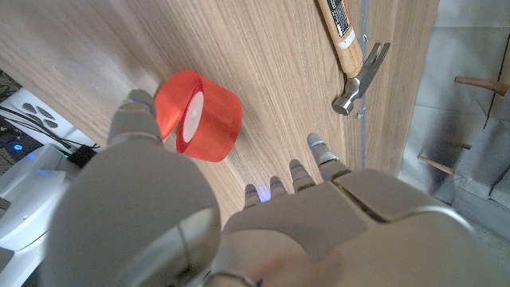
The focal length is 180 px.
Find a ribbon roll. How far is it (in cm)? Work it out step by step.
Position in the image: (195, 103)
Edge pixels: (157, 95), (235, 139)
Apparent span = √((235 - 157)² + (139 - 95)²) = 90 px
Actual span ≈ 10.3 cm
Distance = focal length × actual span / apparent span = 180 × 10.3 / 90 = 20.6 cm
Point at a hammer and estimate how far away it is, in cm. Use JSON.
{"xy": [360, 71], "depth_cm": 34.4}
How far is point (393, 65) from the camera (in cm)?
43.4
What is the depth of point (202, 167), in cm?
28.3
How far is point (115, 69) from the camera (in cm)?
18.1
